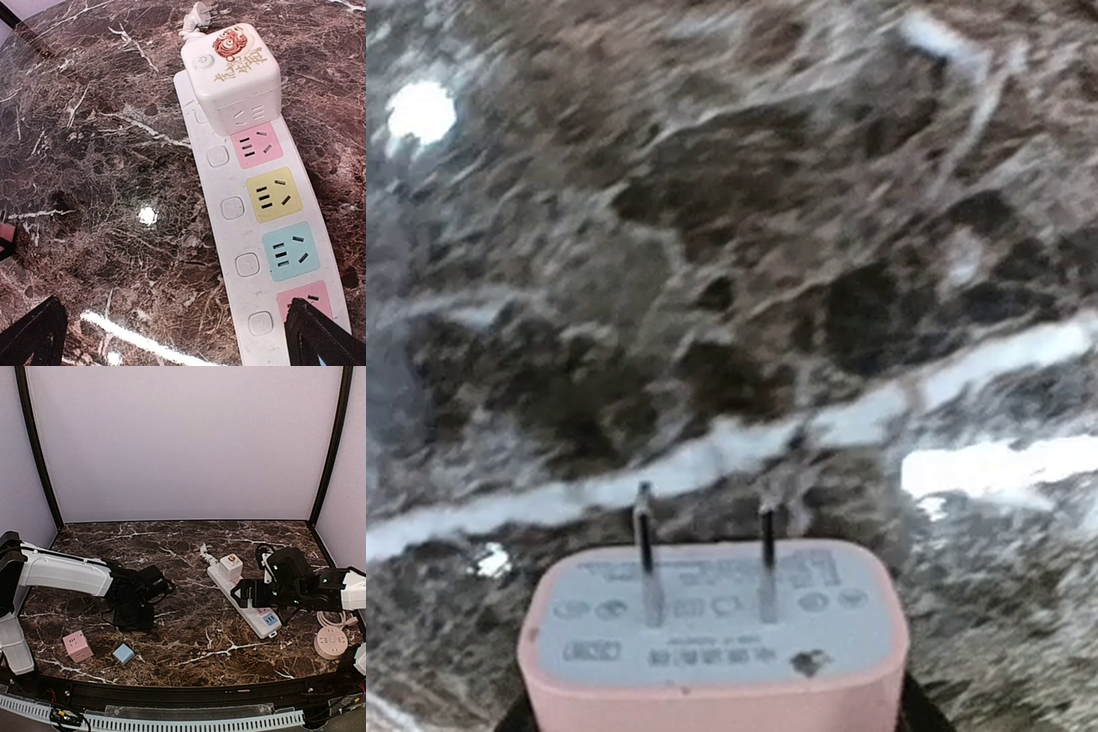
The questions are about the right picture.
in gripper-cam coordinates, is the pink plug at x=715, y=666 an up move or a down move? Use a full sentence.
In this camera frame, the fingers aim at the pink plug at x=715, y=666 once they move up.
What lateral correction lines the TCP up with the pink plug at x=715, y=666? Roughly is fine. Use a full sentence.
Measured left/right from the fingertips, the pink plug at x=715, y=666 sits 2 mm left.
